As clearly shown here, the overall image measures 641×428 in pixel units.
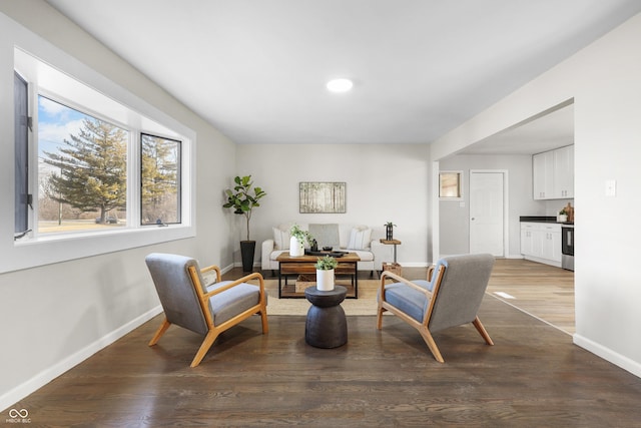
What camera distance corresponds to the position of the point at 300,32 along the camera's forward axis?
208 centimetres

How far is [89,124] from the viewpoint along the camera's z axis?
2.54m

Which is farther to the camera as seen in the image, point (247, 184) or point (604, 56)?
point (247, 184)

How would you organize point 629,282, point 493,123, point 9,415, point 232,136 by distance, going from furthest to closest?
point 232,136
point 493,123
point 629,282
point 9,415

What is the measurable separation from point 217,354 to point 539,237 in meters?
6.49

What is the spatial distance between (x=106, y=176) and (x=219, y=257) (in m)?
2.38

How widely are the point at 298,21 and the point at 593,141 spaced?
2474mm

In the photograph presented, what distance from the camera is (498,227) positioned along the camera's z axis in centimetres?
630

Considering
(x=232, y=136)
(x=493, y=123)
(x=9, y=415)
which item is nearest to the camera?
(x=9, y=415)

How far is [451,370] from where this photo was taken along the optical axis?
2.00m

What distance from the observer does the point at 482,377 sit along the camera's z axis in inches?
75.5

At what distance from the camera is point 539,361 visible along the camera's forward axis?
2127 millimetres

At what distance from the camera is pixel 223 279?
181 inches

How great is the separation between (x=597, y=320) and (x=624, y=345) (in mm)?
216

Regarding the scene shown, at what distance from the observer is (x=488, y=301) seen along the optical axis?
3486 millimetres

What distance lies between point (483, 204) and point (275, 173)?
4.70 m

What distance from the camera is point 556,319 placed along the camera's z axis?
2.93 m

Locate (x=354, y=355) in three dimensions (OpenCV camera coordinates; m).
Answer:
(0.27, 1.13, 2.21)

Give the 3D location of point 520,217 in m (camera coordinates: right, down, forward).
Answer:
(4.58, 0.07, 6.32)

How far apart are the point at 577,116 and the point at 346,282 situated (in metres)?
3.31

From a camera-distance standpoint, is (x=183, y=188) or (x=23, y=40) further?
(x=183, y=188)

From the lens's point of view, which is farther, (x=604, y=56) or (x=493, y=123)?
(x=493, y=123)

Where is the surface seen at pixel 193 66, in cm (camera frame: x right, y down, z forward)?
(-119, -138, 259)
